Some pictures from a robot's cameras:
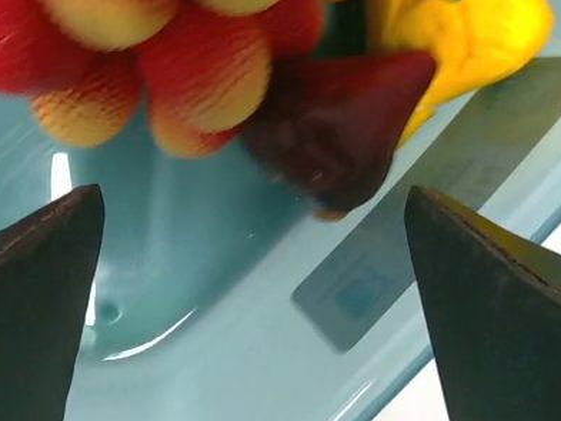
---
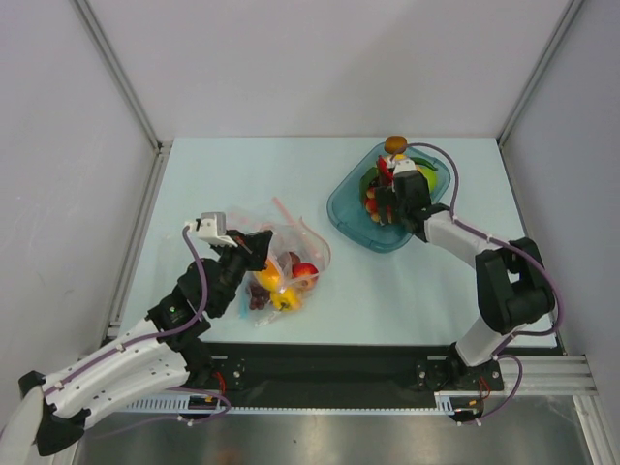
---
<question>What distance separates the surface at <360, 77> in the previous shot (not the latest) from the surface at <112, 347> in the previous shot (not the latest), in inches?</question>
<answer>5.9</answer>
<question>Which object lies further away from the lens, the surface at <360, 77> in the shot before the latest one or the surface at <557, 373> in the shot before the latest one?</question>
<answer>surface at <360, 77> in the shot before the latest one</answer>
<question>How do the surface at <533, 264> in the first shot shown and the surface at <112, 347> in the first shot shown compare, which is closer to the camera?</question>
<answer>surface at <533, 264> in the first shot shown</answer>
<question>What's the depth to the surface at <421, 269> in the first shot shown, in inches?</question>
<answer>5.4</answer>
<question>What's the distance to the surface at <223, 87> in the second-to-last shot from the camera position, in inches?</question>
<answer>5.7</answer>
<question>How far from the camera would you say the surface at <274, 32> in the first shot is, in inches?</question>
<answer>6.1</answer>
